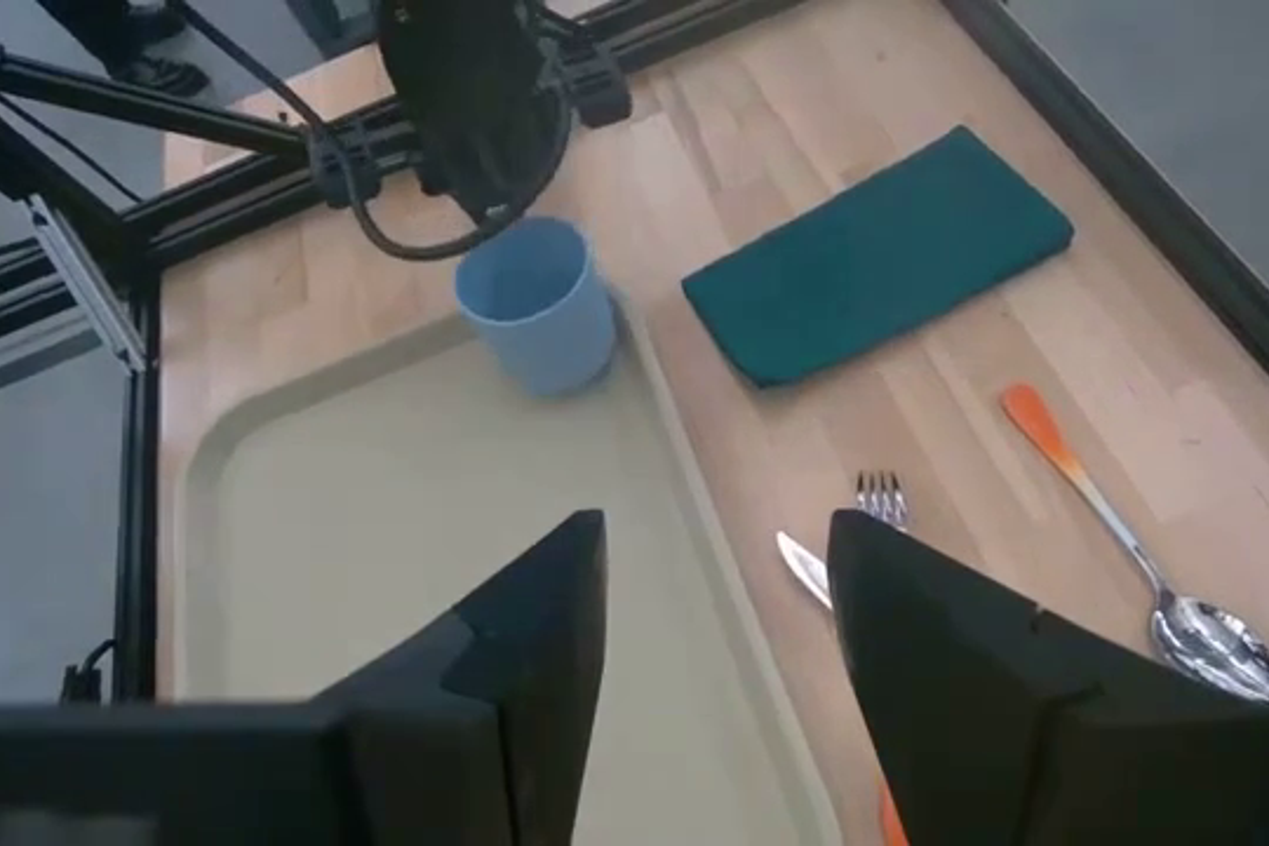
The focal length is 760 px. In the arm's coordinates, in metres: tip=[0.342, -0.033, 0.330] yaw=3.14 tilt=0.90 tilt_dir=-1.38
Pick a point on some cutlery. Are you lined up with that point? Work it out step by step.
Cutlery: at (1209, 645)
Where the gripper would land if lowered vertically: (815, 760)
Gap right in the image: about 0.192 m
Gap up in the image: about 0.046 m
Image right, in the arm's axes = (cos(yaw), sin(yaw)) = (cos(3.14), sin(3.14)) = (-1.000, 0.002)
Image up, in the arm's axes = (-sin(yaw), cos(yaw)) = (-0.002, -1.000)
Move = gap right * image right + gap up * image up = 0.192 * (-1.000, 0.002) + 0.046 * (-0.002, -1.000) = (-0.192, -0.046) m
New position = tip + move = (0.342, -0.033) + (-0.192, -0.046) = (0.150, -0.079) m
Length of the move = sqrt((-0.192)^2 + (-0.046)^2) = 0.197 m
Lined up (within 0.02 m)? 0.197 >= 0.02, so no
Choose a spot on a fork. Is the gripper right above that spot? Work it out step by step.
Fork: at (880, 480)
Where the gripper would land if lowered vertically: (815, 760)
Gap right in the image: about 0.053 m
Gap up in the image: about 0.153 m
Image right, in the arm's axes = (cos(yaw), sin(yaw)) = (cos(3.14), sin(3.14)) = (-1.000, 0.002)
Image up, in the arm's axes = (-sin(yaw), cos(yaw)) = (-0.002, -1.000)
Move = gap right * image right + gap up * image up = 0.053 * (-1.000, 0.002) + 0.153 * (-0.002, -1.000) = (-0.053, -0.153) m
New position = tip + move = (0.342, -0.033) + (-0.053, -0.153) = (0.289, -0.186) m
Length of the move = sqrt((-0.053)^2 + (-0.153)^2) = 0.162 m
Lined up (within 0.02 m)? 0.162 >= 0.02, so no
